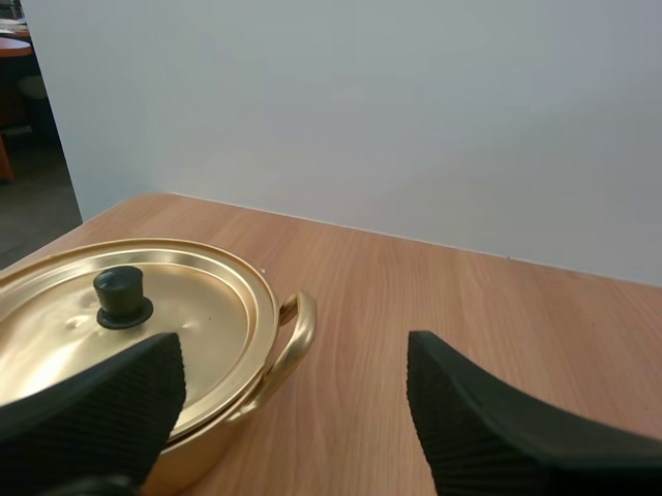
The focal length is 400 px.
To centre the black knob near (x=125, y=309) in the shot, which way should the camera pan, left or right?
Left.
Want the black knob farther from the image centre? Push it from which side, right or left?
Right.
